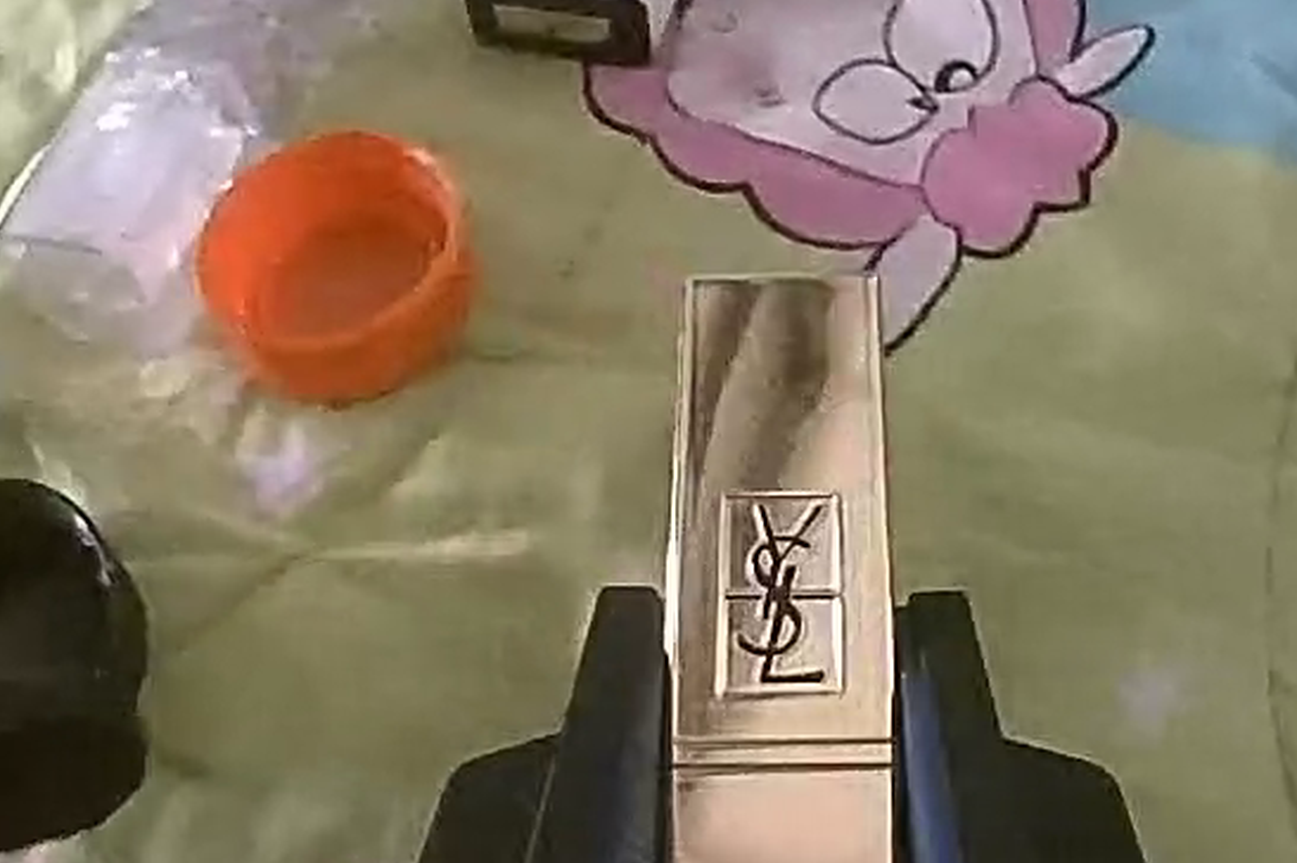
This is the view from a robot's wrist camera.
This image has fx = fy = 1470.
1. With the gripper fingers opening to 6 cm, is the orange cap at <340, 271> narrow enough to fit between them?
(A) No
(B) Yes
B
2. Move the orange cap at <340, 271>, not the camera: which way, horizontally, gets it centred in the image?
(A) left
(B) right
B
